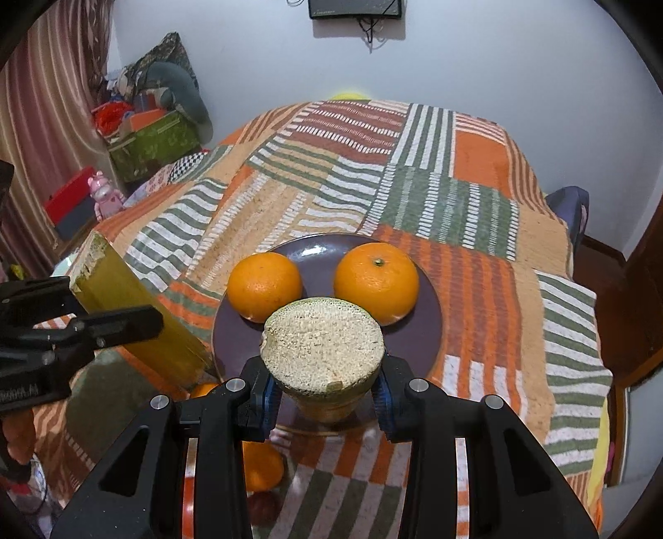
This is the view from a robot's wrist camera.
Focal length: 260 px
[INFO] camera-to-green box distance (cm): 103.4
